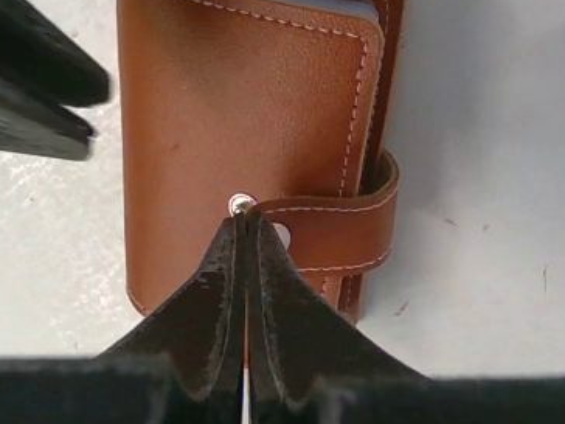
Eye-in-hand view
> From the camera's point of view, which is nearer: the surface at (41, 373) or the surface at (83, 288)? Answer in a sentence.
Comparing how far the surface at (41, 373) and the surface at (83, 288) are from the camera, the nearer is the surface at (41, 373).
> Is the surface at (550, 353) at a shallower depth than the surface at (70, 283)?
Yes.
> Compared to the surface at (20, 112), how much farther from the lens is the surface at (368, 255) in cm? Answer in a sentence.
Compared with the surface at (20, 112), the surface at (368, 255) is farther from the lens by 4.1 cm.
